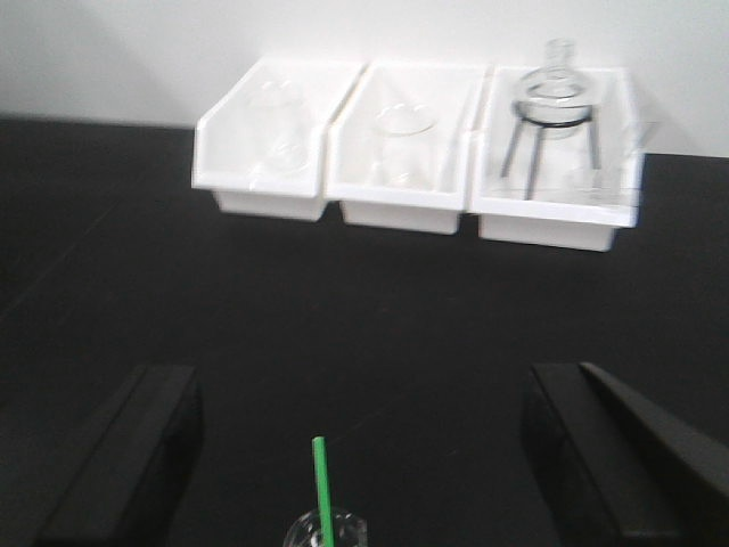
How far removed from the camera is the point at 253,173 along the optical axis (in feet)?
2.428

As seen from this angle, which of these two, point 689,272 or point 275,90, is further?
point 275,90

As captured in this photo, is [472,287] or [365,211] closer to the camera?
[472,287]

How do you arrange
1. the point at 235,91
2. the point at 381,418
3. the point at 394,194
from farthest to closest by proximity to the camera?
the point at 235,91 > the point at 394,194 > the point at 381,418

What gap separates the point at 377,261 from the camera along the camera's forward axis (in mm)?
612

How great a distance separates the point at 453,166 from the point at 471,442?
0.308 metres

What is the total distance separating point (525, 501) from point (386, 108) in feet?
1.601

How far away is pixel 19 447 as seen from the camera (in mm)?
471

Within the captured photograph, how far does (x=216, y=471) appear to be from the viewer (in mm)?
441

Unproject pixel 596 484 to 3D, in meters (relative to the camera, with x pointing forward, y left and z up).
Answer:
(0.081, -0.033, -0.033)

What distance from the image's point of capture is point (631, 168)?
0.539m

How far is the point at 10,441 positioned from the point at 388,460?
1.041 ft

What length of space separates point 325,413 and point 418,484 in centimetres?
9.8

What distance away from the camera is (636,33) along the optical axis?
64.8 centimetres

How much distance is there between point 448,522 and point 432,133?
1.300 feet

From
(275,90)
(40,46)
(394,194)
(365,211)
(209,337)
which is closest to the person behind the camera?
(209,337)

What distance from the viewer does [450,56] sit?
28.28 inches

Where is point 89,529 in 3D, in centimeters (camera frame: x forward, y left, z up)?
(7.1, 3.4, -3.4)

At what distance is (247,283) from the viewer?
60.3 cm

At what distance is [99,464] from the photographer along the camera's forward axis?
0.083m

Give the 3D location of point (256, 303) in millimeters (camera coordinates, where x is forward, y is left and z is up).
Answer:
(578, 111, -49)

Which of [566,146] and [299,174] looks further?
[299,174]

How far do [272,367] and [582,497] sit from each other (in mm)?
450
